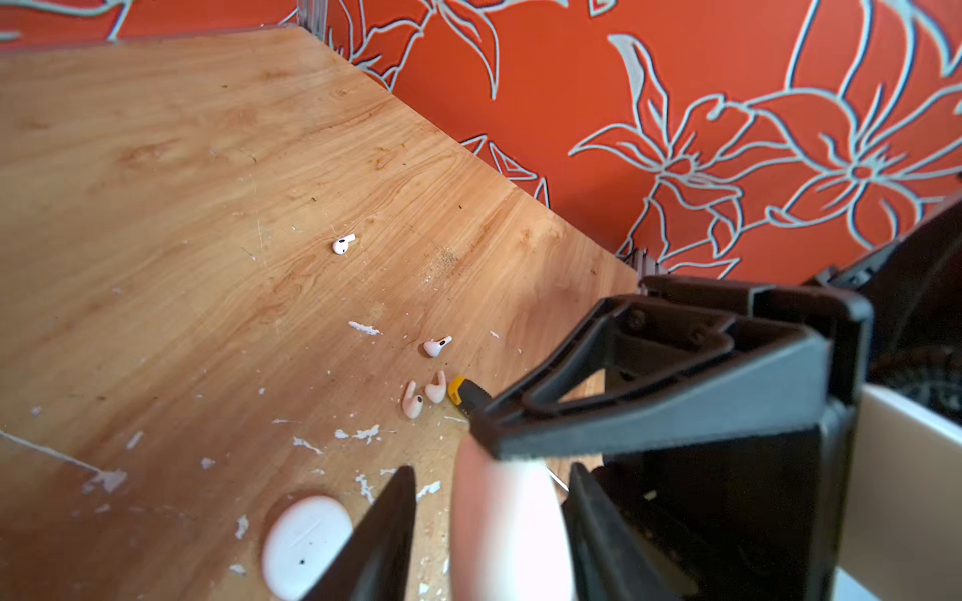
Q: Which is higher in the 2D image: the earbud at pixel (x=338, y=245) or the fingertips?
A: The earbud at pixel (x=338, y=245)
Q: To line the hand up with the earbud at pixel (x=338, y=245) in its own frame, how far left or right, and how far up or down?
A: Left by 151 millimetres, then down by 30 millimetres
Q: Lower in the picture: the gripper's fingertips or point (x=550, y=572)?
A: Point (x=550, y=572)
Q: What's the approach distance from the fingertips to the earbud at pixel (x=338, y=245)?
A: 270 millimetres
